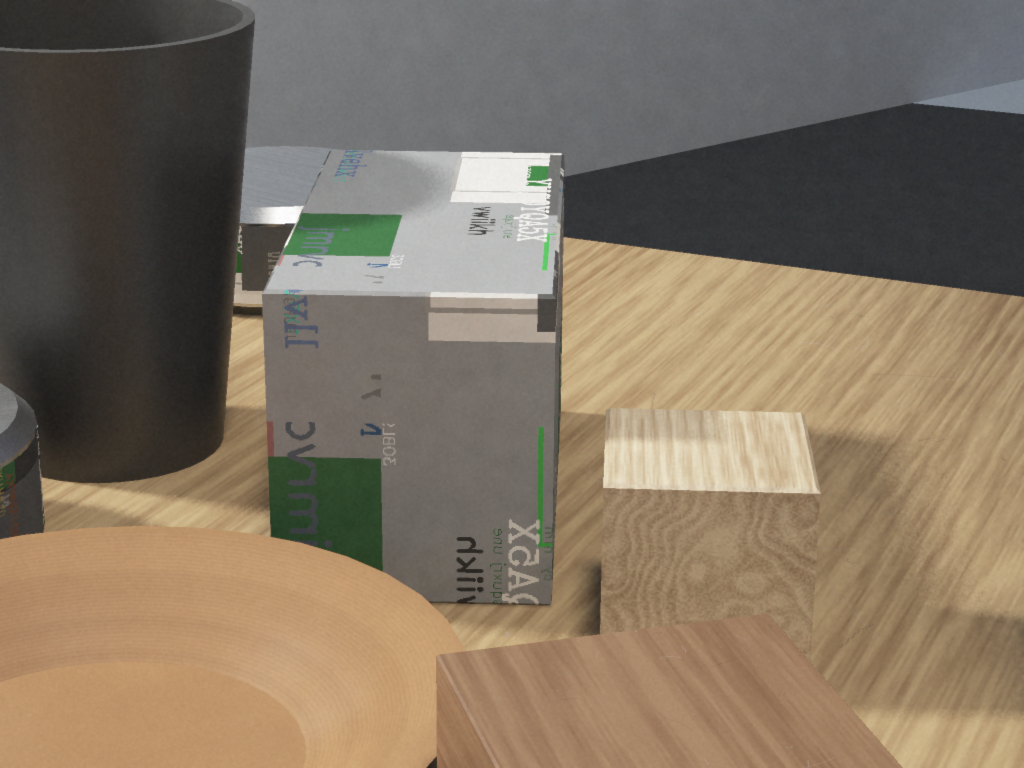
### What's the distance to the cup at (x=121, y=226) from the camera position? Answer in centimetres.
52.2 centimetres.

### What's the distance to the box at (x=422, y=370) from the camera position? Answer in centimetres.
46.8 centimetres.

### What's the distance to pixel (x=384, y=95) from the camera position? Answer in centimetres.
407.6 centimetres.

